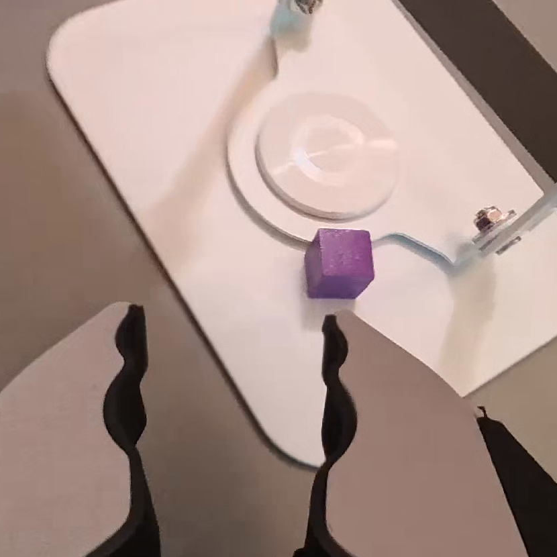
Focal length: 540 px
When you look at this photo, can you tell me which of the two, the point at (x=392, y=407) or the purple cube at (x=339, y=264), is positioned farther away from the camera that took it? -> purple cube at (x=339, y=264)
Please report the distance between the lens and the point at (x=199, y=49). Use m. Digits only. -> 0.258
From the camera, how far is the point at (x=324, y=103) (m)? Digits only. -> 0.250
